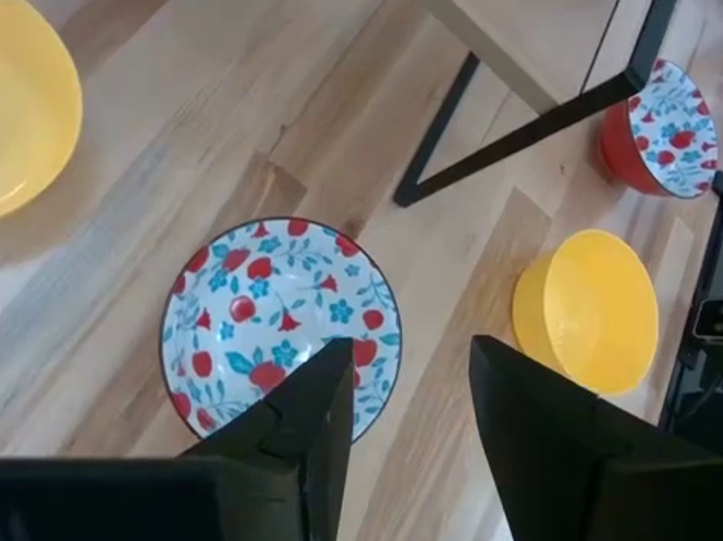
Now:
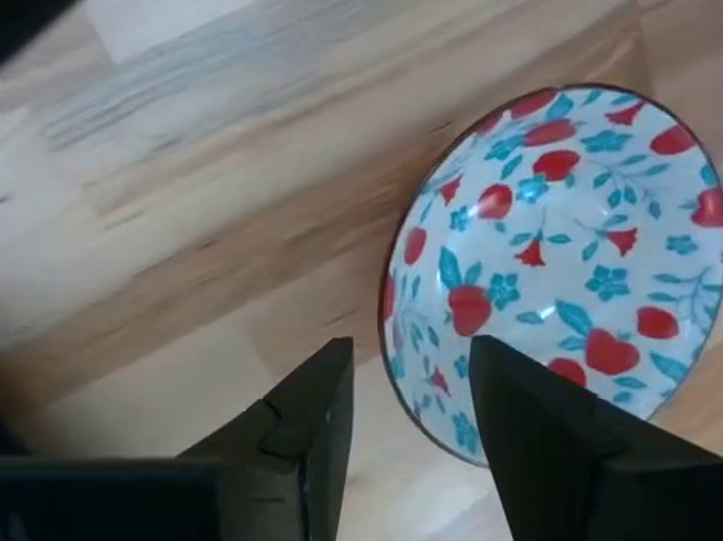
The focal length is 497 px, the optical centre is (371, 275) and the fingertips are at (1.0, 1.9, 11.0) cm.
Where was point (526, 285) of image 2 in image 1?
[297, 342]
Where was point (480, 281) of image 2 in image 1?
[266, 357]
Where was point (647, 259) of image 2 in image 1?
[346, 286]
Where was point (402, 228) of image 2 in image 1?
[165, 366]
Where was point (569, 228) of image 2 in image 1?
[298, 294]
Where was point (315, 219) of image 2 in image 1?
[136, 388]
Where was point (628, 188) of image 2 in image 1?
[307, 257]
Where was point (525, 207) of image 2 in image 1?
[263, 299]
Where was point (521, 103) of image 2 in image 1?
[192, 263]
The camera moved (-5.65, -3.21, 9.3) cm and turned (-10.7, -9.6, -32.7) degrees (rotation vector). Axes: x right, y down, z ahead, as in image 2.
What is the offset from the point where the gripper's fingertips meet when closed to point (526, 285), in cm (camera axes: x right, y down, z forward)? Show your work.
Match in image 1: (297, 342)
Lens distortion: small
With the camera's turn undone = (297, 342) rotated by (10.7, 9.6, 32.7) degrees = (378, 226)
Shift in x = 378 − 526 = -148 px
Pixels from centre = 378 − 371 = 7 px
Depth = (focal length × move right − pixels from centre × move ahead) / shift = (497 × (-5.65) − 7 × 9.3) / (-148) = (-2808.05 − 65.1) / (-148) = -2873.15 / (-148) = 19.4 cm
Right of the camera = (x − centre x) × depth / focal length = (526 − 371) × 19.4 / 497 = 6.1 cm
Down from the camera = (y − centre y) × depth / focal length = (285 − 275) × 19.4 / 497 = 0.4 cm
From the fingertips = (right, down, depth) − fingertips = (6.1, 0.4, 19.4) − (1.0, 1.9, 11.0) = (5.1, -1.5, 8.4) cm
If I closed now, would that point be between the fingertips? no
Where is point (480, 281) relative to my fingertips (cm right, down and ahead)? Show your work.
Match in image 1: (266, 357)
Lens distortion: small
With the camera's turn undone = (266, 357) rotated by (10.7, 9.6, 32.7) degrees = (346, 223)
Shift in x = 346 − 480 = -134 px
Pixels from centre = 346 − 371 = -25 px
Depth = (focal length × move right − pixels from centre × move ahead) / shift = (497 × (-5.65) − (-25) × 9.3) / (-134) = (-2808.05 − (-232.5)) / (-134) = -2575.55 / (-134) = 19.2 cm
Right of the camera = (x − centre x) × depth / focal length = (480 − 371) × 19.2 / 497 = 4.2 cm
Down from the camera = (y − centre y) × depth / focal length = (281 − 275) × 19.2 / 497 = 0.2 cm
From the fingertips = (right, down, depth) − fingertips = (4.2, 0.2, 19.2) − (1.0, 1.9, 11.0) = (3.2, -1.7, 8.2) cm
If I closed now, would that point be between the fingertips? no
